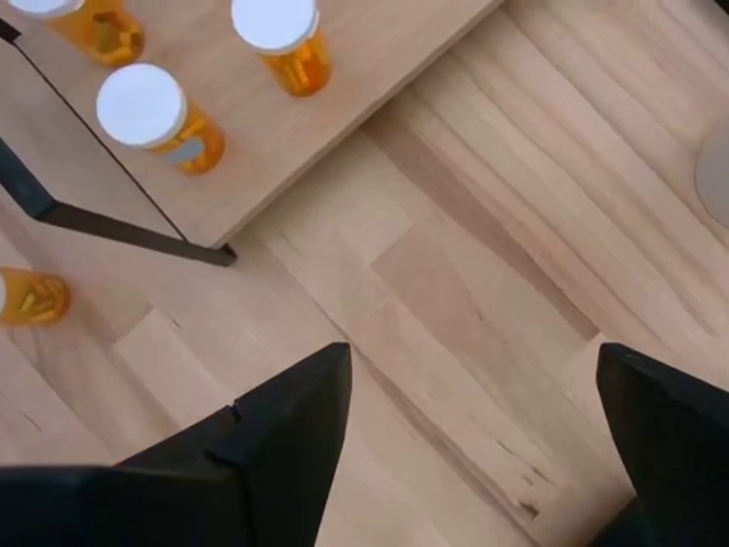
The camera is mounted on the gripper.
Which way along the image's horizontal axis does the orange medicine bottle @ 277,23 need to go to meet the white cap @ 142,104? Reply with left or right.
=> Left
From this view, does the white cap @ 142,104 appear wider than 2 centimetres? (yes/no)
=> Yes
